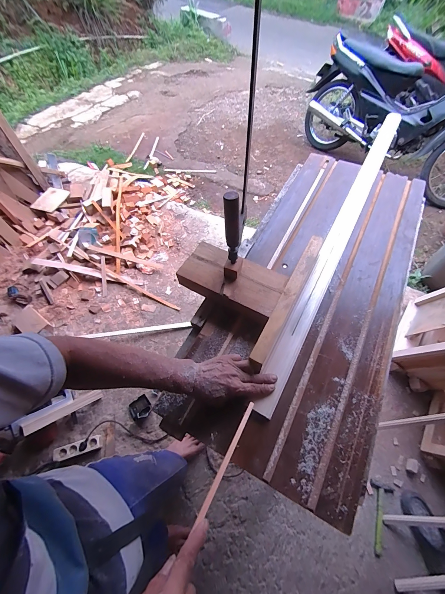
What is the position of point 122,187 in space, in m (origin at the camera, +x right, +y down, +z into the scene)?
(-0.803, -0.880, 2.025)

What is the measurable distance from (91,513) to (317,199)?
2.981ft

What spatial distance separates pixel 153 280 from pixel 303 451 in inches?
54.86

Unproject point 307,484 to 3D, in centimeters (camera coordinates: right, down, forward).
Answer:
(14.5, 32.1, 43.1)

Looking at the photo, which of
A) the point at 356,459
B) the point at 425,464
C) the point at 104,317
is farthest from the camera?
the point at 104,317

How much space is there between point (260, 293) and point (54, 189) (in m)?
2.141

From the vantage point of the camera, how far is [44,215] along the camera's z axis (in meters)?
1.852

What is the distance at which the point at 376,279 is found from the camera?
64.2 cm

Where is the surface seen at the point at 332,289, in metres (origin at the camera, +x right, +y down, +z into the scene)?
(0.274, -0.018, 0.630)

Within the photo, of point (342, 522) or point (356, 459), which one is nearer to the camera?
point (342, 522)

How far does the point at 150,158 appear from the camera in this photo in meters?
2.458

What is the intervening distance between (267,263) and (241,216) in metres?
0.147

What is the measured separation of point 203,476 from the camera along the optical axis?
110.3 cm

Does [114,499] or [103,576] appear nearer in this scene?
[103,576]

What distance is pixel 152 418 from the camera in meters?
1.235

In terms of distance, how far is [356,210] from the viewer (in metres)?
0.768

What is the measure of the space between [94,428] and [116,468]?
2.674 ft

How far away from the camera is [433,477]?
1.041 metres

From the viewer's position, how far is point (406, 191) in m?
0.809

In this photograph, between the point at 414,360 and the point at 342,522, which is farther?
the point at 414,360

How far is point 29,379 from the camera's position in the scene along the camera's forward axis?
10.47 inches

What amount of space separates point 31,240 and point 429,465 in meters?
2.577

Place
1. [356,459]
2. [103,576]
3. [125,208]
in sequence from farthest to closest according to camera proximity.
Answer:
[125,208]
[356,459]
[103,576]
